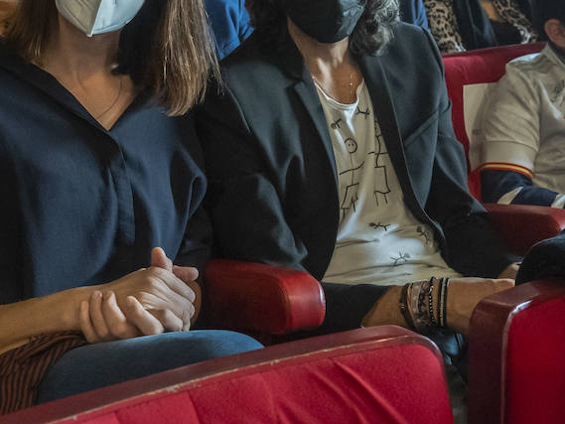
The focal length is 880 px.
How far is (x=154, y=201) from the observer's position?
1.35 m

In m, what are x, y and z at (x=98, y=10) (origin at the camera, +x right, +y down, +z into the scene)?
(-0.28, -0.31, 1.31)

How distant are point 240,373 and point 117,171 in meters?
0.57

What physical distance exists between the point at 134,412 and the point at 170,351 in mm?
269

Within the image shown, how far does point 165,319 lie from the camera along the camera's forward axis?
1.15 meters

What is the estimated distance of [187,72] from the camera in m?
1.40

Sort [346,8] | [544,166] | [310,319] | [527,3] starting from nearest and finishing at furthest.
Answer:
[310,319]
[346,8]
[544,166]
[527,3]

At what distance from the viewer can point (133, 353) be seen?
1041 millimetres

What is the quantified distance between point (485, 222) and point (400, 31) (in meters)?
0.39

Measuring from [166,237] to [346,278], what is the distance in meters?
0.34

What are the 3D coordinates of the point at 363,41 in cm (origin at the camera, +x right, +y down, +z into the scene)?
(15, -32, 161)

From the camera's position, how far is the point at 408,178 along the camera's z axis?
1.57m

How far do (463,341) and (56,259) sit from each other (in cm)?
67

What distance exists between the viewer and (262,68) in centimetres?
152

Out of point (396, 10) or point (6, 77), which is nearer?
point (6, 77)

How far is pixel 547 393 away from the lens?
0.93 meters

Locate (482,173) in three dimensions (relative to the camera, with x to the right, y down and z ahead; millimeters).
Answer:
(418, -83, 1862)

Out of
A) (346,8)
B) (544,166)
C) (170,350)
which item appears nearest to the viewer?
(170,350)

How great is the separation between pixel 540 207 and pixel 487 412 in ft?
2.54

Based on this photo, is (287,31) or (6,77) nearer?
(6,77)

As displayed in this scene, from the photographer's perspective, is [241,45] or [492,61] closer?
[241,45]

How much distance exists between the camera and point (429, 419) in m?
0.88

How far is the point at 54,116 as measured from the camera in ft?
4.17
